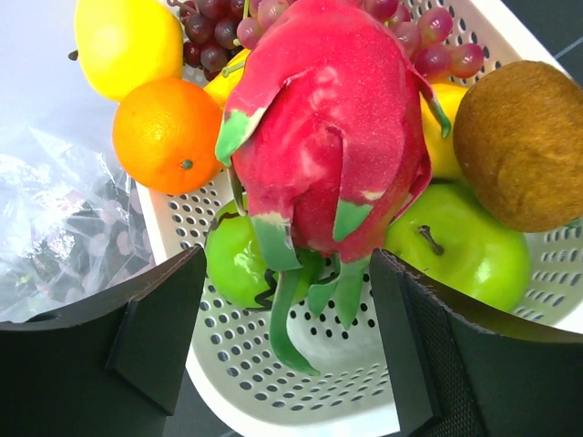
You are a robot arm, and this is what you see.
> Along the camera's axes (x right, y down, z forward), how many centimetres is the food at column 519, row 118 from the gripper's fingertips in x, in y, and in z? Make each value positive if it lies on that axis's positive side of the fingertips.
(8.4, -5.4, -2.2)
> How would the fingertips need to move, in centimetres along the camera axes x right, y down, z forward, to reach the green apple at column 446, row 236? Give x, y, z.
(7.7, -0.9, 2.1)
